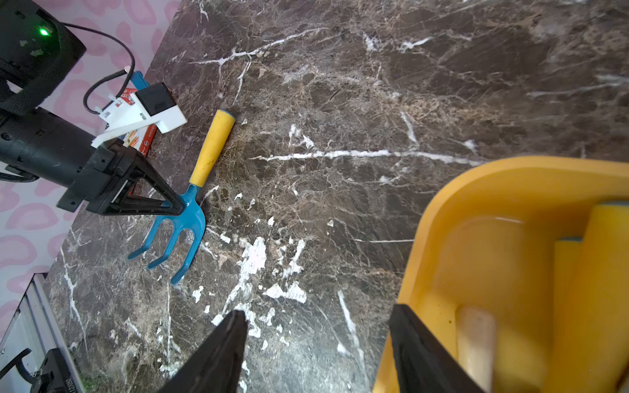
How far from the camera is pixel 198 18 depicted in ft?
1.473

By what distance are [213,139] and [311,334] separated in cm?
25.3

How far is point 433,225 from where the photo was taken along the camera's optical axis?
0.124 metres

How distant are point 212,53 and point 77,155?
27.0cm

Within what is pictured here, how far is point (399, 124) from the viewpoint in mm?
210

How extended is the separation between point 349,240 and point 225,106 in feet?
0.880

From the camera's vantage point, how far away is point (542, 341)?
0.441ft

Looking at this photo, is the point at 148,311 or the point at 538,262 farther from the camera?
the point at 148,311

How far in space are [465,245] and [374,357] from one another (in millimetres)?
106

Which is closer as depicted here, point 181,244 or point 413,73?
point 413,73

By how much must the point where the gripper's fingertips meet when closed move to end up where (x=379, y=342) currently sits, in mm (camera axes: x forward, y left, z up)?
(79, -48, -55)

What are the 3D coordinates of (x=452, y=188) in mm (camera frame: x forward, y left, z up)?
(119, -76, 4)

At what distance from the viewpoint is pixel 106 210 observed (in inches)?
9.14

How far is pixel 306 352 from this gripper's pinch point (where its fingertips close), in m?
0.127

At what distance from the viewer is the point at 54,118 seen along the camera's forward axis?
21.1 centimetres

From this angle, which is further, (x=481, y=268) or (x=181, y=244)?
(x=181, y=244)

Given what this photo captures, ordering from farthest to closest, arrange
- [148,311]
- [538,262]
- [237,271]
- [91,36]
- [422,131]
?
[91,36]
[148,311]
[237,271]
[422,131]
[538,262]

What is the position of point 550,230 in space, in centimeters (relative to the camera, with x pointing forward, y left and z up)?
(14.1, -15.3, -2.0)

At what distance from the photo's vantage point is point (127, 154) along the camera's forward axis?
23.5 centimetres

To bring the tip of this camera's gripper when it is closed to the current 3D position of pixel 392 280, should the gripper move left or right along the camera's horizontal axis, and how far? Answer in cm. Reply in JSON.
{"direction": "right", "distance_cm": 6.1}

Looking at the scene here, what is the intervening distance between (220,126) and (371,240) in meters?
0.242

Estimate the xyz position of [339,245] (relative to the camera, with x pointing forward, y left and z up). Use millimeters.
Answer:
(206, -26, -42)

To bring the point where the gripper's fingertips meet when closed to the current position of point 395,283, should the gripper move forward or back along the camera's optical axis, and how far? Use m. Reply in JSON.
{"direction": "forward", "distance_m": 0.084}

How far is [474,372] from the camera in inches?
5.19

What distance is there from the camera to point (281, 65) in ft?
0.995

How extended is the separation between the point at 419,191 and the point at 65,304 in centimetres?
59.8

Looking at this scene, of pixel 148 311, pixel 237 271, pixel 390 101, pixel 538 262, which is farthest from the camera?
pixel 148 311
